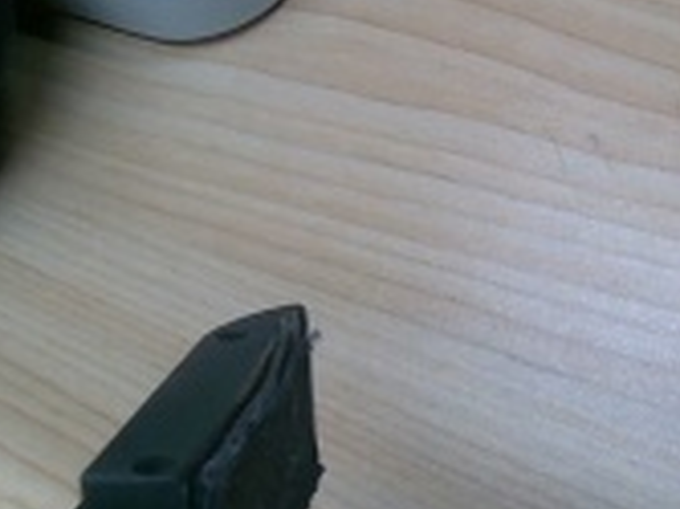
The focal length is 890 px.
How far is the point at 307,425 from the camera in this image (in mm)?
94

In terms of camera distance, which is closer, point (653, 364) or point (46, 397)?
point (653, 364)

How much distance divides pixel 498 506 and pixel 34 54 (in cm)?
14.4

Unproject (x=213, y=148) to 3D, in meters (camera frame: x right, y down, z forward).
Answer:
(-0.023, -0.021, 0.183)

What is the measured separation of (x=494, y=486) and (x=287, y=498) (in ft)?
0.181

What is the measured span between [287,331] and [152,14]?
0.122 meters

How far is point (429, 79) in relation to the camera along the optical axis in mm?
181

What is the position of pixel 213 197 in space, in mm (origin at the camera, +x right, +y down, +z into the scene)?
(-23, -11, 176)

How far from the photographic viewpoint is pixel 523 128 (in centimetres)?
16.8

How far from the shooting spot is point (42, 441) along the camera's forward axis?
156 millimetres

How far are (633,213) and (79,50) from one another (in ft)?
0.413

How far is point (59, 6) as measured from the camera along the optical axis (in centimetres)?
21.0

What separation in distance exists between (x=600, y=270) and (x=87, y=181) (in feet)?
0.333

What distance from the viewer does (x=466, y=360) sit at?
0.475 feet

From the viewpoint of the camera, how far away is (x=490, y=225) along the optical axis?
158 millimetres

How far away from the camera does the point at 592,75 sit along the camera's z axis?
17.1 cm

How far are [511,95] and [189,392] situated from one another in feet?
0.370

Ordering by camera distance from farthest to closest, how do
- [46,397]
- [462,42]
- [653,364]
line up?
[462,42], [46,397], [653,364]

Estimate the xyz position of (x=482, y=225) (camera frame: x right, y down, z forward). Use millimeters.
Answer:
(26, -5, 158)

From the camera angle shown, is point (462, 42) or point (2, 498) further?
point (462, 42)

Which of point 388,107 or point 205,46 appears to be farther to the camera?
point 205,46

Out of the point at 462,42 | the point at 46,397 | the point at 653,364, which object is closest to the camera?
the point at 653,364

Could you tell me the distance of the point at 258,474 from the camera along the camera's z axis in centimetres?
7.8
